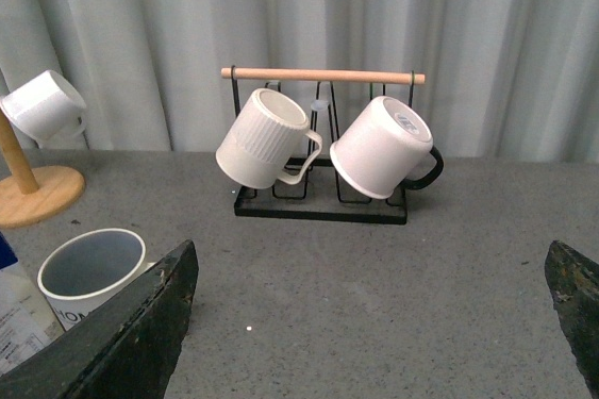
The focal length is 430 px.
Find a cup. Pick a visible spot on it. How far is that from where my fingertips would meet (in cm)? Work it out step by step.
Where the fingertips would meet: at (361, 251), depth ≈ 10.0 cm
Cup: at (269, 129), depth ≈ 46.8 cm
Forward = object depth − fingertip depth = 46.8 − 10.0 = 36.8 cm
Right of the fingertips ≈ -7.3 cm
Down from the fingertips ≈ -5.2 cm
Total distance = √(forward² + right² + down²) = √(36.8² + (-7.3)² + (-5.2)²) = 37.9 cm
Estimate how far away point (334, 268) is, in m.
0.48
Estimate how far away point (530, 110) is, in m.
0.68
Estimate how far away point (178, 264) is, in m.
0.09
